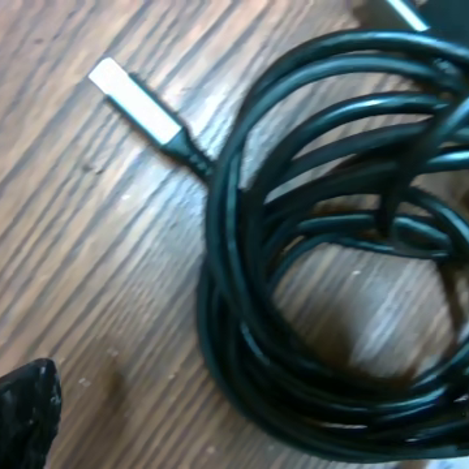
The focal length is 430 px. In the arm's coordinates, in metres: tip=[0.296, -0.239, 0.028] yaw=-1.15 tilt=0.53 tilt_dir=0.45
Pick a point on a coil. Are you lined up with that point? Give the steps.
Coil: at (400, 235)
Where the gripper would land: (268, 362)
Gap right in the picture ≈ 0.036 m
Gap up in the picture ≈ 0.036 m
Picture right, in the arm's axes = (cos(yaw), sin(yaw)) = (cos(-1.15), sin(-1.15)) = (0.408, -0.913)
Picture up, in the arm's axes = (-sin(yaw), cos(yaw)) = (0.913, 0.408)
Move = gap right × picture right + gap up × picture up = 0.036 × (0.408, -0.913) + 0.036 × (0.913, 0.408) = (0.048, -0.018) m
New position = tip + move = (0.296, -0.239) + (0.048, -0.018) = (0.344, -0.257) m
Distance to move = √(0.048² + (-0.018)²) = 0.051 m
Lined up (within 0.02 m)? 0.051 ≥ 0.02, so no
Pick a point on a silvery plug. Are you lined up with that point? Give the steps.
Silvery plug: at (134, 100)
Where the gripper would land: (268, 362)
Gap right in the picture ≈ -0.039 m
Gap up in the picture ≈ 0.074 m
Picture right, in the arm's axes = (cos(yaw), sin(yaw)) = (cos(-1.15), sin(-1.15)) = (0.408, -0.913)
Picture up, in the arm's axes = (-sin(yaw), cos(yaw)) = (0.913, 0.408)
Move = gap right × picture right + gap up × picture up = -0.039 × (0.408, -0.913) + 0.074 × (0.913, 0.408) = (0.052, 0.066) m
New position = tip + move = (0.296, -0.239) + (0.052, 0.066) = (0.348, -0.173) m
Distance to move = √(0.052² + 0.066²) = 0.084 m
Lined up (within 0.02 m)? 0.084 ≥ 0.02, so no
